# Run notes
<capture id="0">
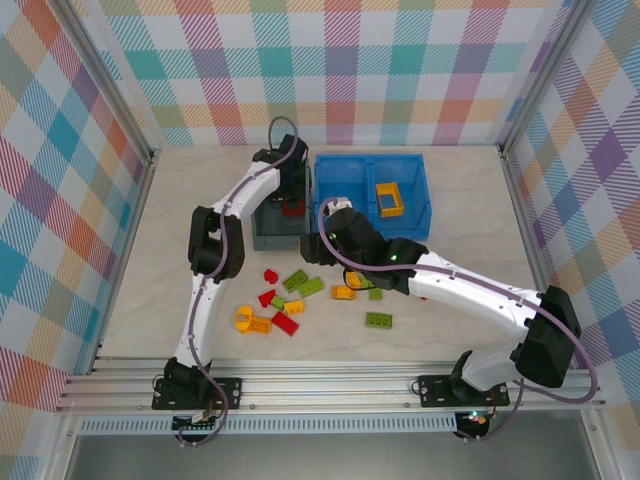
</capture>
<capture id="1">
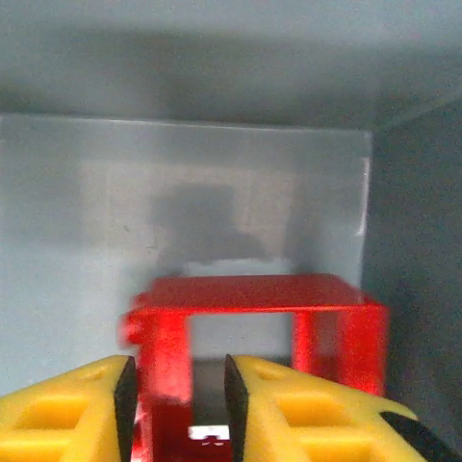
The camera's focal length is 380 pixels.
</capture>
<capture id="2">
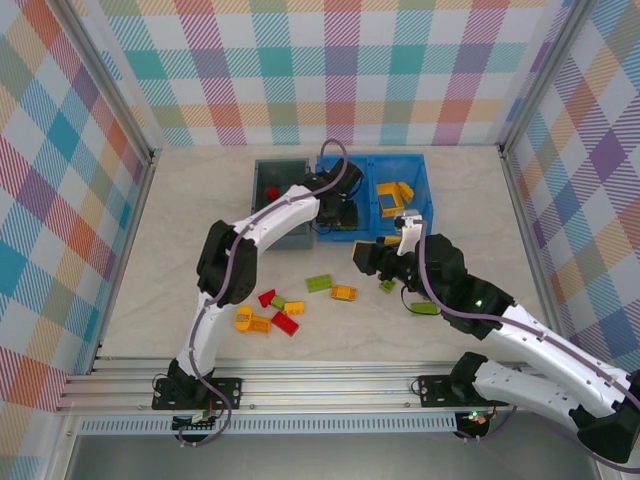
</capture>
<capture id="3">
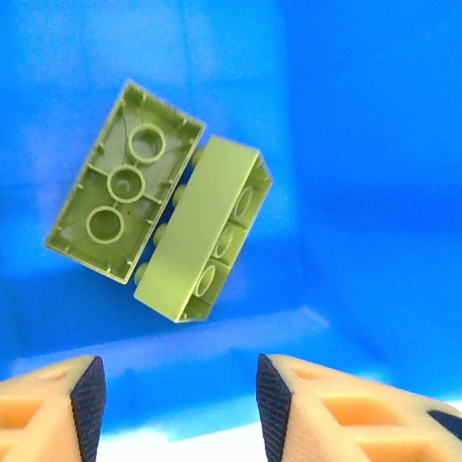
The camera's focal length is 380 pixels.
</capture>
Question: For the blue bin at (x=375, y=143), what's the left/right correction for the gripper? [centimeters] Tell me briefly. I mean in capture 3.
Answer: About 6.0 centimetres right.

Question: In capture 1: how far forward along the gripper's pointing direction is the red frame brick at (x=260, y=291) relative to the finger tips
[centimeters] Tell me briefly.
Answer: 1.5 centimetres.

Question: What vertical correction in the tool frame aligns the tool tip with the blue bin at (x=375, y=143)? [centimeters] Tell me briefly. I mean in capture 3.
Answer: The blue bin at (x=375, y=143) is 4.6 centimetres up.

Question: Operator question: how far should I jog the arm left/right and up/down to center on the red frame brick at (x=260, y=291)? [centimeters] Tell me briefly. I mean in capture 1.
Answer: Translate 2.1 centimetres right and 1.4 centimetres up.

